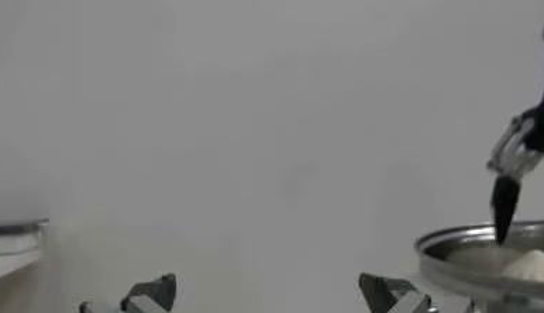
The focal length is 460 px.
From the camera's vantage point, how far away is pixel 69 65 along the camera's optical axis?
660mm

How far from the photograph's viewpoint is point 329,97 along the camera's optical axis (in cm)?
66.9

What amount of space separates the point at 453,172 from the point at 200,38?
1.337 ft

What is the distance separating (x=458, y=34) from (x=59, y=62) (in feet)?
1.879

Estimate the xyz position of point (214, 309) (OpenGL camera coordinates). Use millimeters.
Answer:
(-84, -223, -666)

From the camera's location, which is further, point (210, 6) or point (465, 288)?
point (210, 6)

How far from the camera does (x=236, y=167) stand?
26.16 inches

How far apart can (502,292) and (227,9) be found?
51.6 cm

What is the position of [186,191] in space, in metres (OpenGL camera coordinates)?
(-0.124, -0.050, -0.662)

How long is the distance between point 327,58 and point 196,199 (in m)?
0.274

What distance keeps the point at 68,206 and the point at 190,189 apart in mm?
182

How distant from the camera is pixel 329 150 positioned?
2.192 feet

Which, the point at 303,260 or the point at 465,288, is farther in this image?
the point at 303,260

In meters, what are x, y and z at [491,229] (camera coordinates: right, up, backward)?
(0.232, -0.077, -0.501)

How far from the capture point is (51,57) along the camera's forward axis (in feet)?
2.165

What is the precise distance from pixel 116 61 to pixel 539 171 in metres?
0.625

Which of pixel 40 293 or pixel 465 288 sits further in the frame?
pixel 40 293

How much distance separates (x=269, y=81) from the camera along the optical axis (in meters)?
0.667

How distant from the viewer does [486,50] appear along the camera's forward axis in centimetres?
67.4

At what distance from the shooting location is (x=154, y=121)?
2.171 ft

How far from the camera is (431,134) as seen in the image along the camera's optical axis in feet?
2.205
